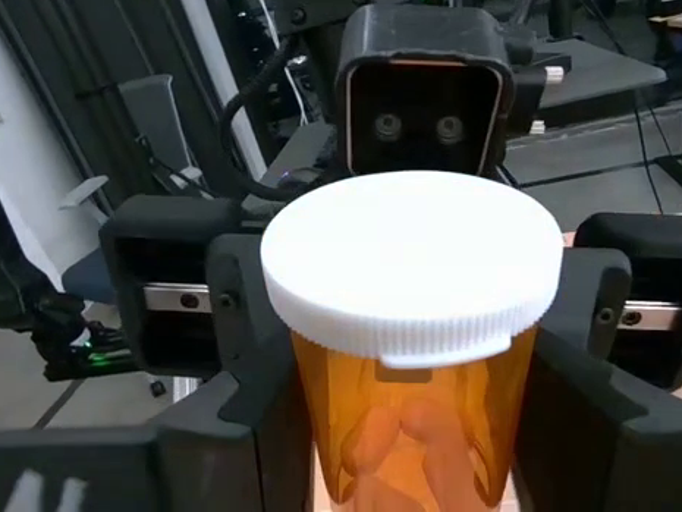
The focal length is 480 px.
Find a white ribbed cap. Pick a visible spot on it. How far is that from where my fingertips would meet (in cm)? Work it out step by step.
Where the fingertips would meet: at (412, 328), depth ≈ 10.9 cm
White ribbed cap: at (412, 254), depth ≈ 7.5 cm
Forward = object depth − fingertip depth = 7.5 − 10.9 = -3.4 cm
Right of the fingertips ≈ -0.3 cm
Down from the fingertips ≈ -1.7 cm
Total distance = √(forward² + right² + down²) = √((-3.4)² + (-0.3)² + (-1.7)²) = 3.8 cm
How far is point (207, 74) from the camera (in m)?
3.04
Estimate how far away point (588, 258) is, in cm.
12.7
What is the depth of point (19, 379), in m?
2.29
